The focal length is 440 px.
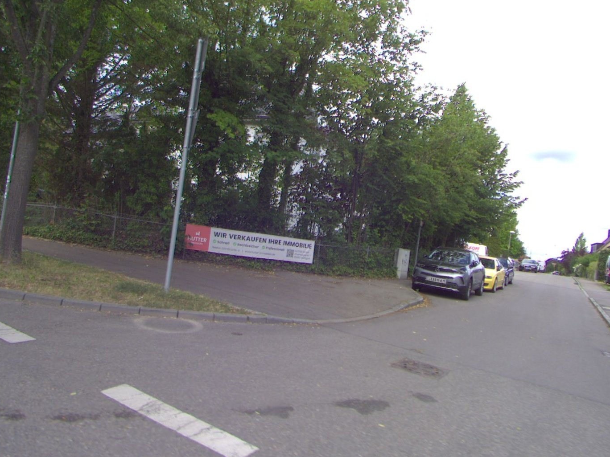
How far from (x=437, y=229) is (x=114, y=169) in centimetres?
1396

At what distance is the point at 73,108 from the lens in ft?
51.1

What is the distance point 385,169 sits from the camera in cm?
1599

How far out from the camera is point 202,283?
9375mm

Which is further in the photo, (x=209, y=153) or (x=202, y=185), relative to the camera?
(x=202, y=185)

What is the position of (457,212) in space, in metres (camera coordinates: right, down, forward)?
(5.88, -0.60, 16.90)

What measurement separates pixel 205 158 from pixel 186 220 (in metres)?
3.11

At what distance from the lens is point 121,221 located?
12.7 metres

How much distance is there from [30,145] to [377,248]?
11.1m

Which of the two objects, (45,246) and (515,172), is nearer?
(45,246)

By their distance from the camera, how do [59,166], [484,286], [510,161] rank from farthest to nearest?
[510,161] → [484,286] → [59,166]

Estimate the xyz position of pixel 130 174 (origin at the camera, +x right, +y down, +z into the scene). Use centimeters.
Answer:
(-518, -155, 1313)

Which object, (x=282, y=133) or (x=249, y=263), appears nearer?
(x=282, y=133)

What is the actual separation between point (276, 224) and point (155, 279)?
17.3ft

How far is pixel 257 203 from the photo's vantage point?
14612 mm

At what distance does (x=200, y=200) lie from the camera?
12793 mm

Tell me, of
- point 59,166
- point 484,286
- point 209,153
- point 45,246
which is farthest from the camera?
point 484,286

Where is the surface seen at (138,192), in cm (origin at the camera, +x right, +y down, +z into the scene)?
(-497, -103, 1315)

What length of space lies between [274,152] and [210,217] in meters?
2.98

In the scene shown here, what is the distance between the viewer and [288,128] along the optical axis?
12.5m

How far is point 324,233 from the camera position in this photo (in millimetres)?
14604

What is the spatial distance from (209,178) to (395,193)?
22.7ft

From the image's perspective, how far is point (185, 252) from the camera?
12706 mm
